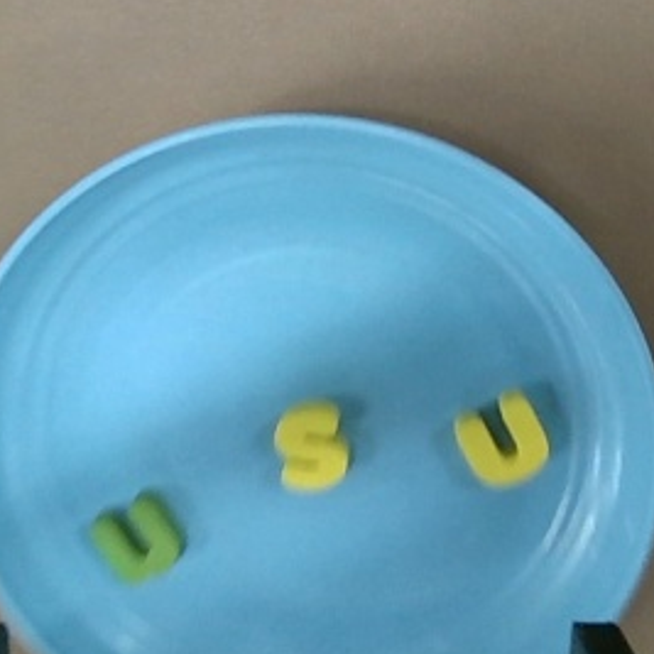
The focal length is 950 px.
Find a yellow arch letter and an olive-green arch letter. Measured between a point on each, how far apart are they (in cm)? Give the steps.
Yellow arch letter: at (505, 439), depth ≈ 27.5 cm
Olive-green arch letter: at (138, 540), depth ≈ 29.0 cm
Difference in the image plane ≈ 11.5 cm
Depth difference = 29.0 - 27.5 = 1.5 cm
Total distance = √(difference in the image plane² + depth difference²) = √(11.5² + 1.5²) = 11.6 cm
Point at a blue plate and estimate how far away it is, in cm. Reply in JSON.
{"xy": [300, 302], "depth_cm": 27.0}
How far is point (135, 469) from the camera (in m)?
0.284
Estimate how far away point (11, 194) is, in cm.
27.0
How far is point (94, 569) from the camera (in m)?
0.289
